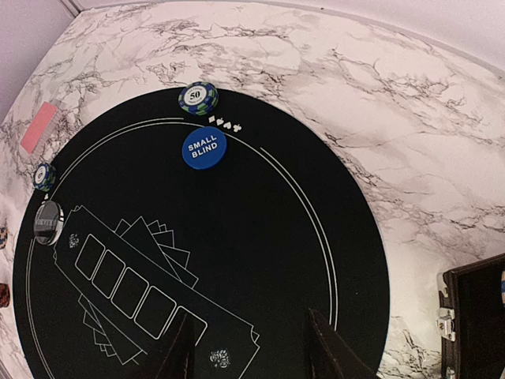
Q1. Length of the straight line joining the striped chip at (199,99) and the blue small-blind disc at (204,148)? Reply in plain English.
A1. The striped chip at (199,99) and the blue small-blind disc at (204,148) sit about 5.7 cm from each other.

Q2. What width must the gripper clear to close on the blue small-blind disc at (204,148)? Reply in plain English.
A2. The real-world width of the blue small-blind disc at (204,148) is close to 4.9 cm.

